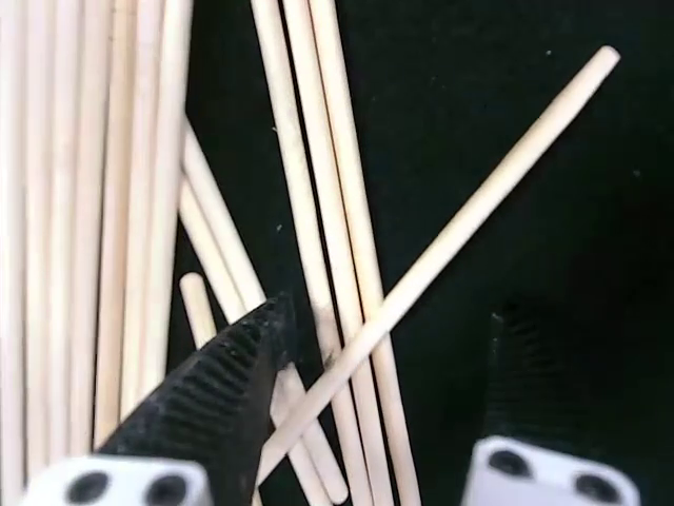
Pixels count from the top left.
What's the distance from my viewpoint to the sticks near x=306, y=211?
About 12.0 cm.

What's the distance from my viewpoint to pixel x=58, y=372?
About 12.7 cm.

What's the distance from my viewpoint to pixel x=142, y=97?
About 11.4 cm.

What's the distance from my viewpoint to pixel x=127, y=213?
About 12.0 cm.

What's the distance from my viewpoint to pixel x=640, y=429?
About 13.1 cm.

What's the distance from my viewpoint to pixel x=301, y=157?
About 11.8 cm.

